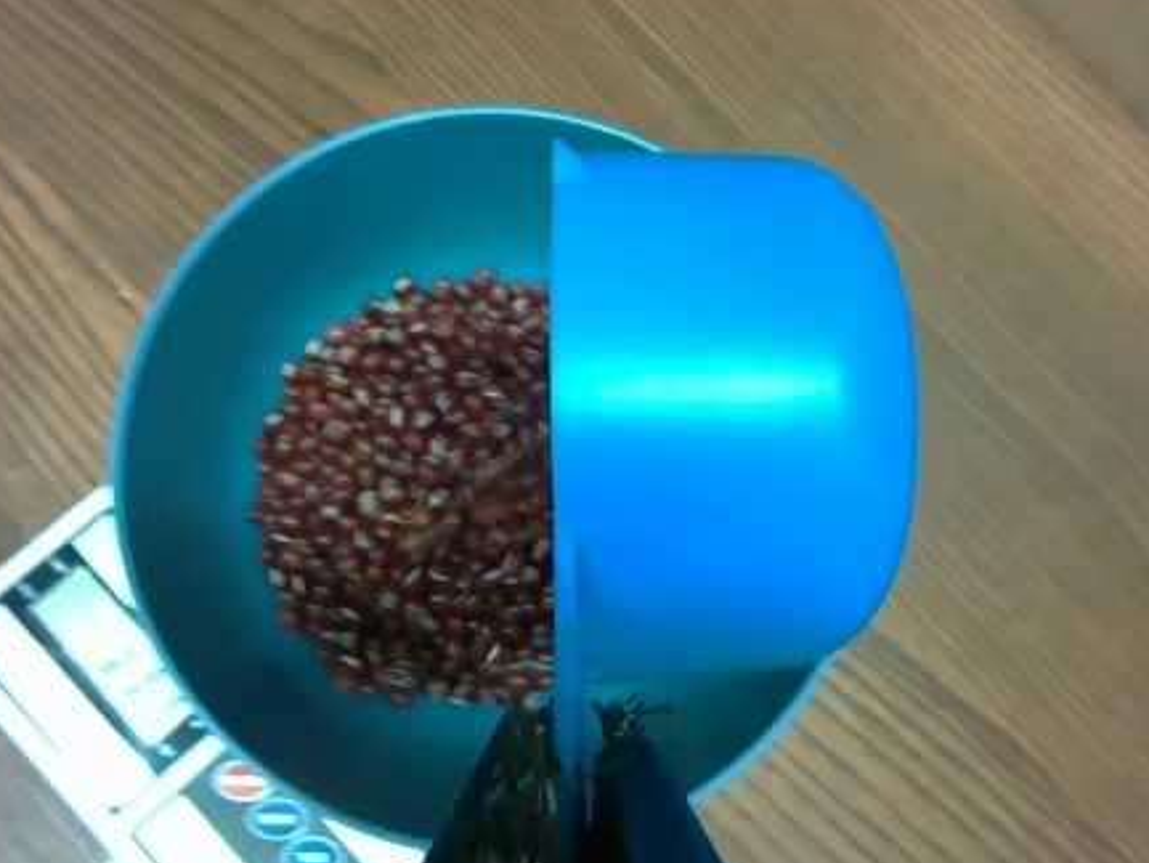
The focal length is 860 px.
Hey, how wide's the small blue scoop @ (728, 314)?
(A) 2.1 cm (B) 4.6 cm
B
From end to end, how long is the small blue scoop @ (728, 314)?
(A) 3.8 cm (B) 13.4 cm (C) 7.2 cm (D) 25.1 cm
C
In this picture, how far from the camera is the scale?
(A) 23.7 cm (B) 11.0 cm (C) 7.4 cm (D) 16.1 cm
A
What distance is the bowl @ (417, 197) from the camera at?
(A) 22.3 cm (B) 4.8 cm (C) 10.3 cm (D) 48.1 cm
A
